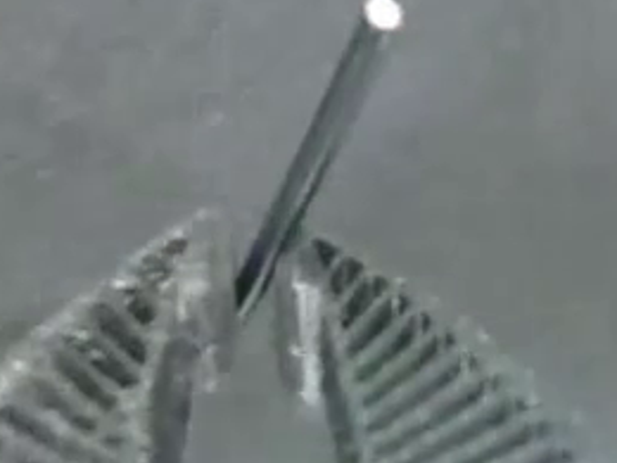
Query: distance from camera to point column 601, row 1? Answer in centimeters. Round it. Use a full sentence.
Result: The camera is separated from point column 601, row 1 by 16 cm.
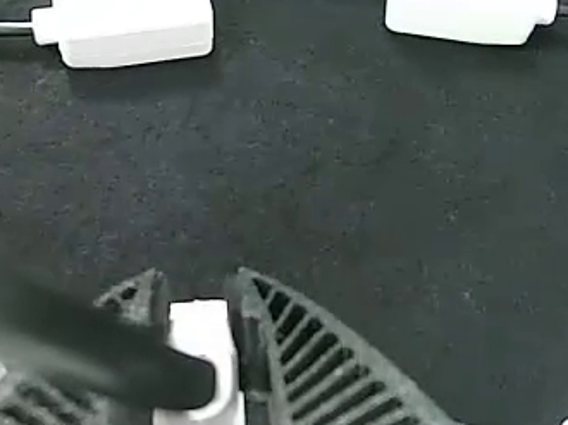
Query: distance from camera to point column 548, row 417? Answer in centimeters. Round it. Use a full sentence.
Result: The camera is separated from point column 548, row 417 by 22 cm.
